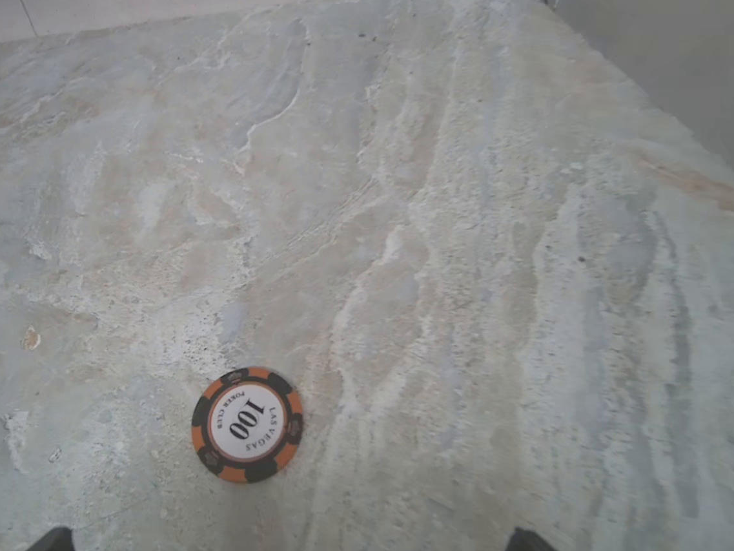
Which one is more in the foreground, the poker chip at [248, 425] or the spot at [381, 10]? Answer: The poker chip at [248, 425]
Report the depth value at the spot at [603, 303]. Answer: 19.9 centimeters
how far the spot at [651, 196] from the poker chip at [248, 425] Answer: 22.2 centimeters
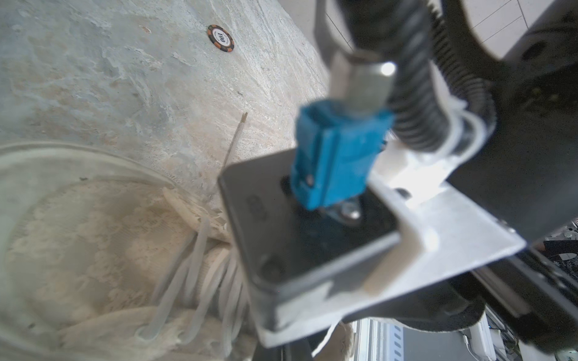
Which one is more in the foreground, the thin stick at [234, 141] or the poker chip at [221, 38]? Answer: The thin stick
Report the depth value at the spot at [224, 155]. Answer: 23.8 centimeters
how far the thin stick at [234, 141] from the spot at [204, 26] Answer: 16.8 centimeters
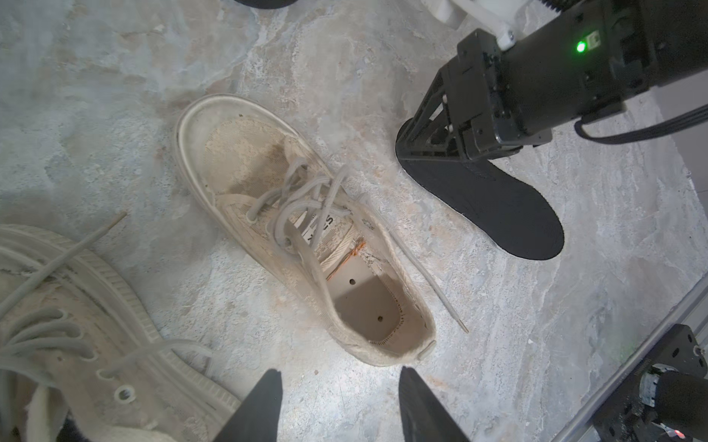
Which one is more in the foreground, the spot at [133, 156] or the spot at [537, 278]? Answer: The spot at [133, 156]
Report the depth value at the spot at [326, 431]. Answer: 21.2 centimeters
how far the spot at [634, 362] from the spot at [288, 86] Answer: 51.6 centimeters
